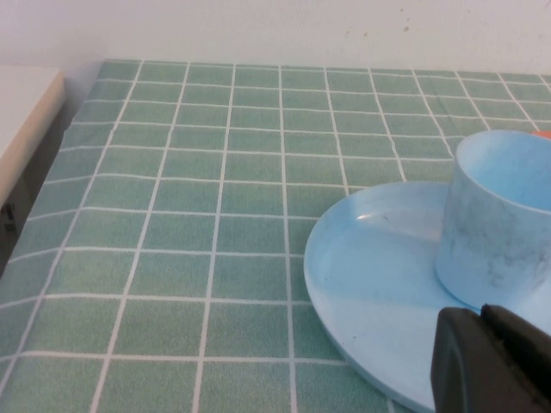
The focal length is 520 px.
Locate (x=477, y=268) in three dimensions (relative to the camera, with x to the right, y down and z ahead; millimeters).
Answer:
(122, 35, 323)

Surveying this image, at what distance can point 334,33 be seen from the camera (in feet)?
1.925

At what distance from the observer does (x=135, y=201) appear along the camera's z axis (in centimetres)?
40.5

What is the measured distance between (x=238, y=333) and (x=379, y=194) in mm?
164

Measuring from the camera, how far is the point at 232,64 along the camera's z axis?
0.603 m

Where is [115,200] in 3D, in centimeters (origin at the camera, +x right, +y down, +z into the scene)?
(-12.4, -0.8, 40.3)

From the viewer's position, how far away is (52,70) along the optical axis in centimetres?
57.1

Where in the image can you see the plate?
[374, 275]

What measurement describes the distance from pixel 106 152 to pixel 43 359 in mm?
206

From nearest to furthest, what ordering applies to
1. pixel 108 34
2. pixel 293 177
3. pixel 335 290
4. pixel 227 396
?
pixel 227 396 → pixel 335 290 → pixel 293 177 → pixel 108 34

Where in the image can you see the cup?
(498, 219)

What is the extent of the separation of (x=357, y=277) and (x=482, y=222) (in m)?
0.092

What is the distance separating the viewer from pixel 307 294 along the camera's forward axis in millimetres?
344

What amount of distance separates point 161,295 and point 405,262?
17.1 centimetres

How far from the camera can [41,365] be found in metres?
0.291

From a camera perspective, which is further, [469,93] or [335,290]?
[469,93]

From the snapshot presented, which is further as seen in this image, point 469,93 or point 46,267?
point 469,93

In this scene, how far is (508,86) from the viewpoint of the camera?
0.609 meters

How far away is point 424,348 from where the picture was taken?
31.9 cm
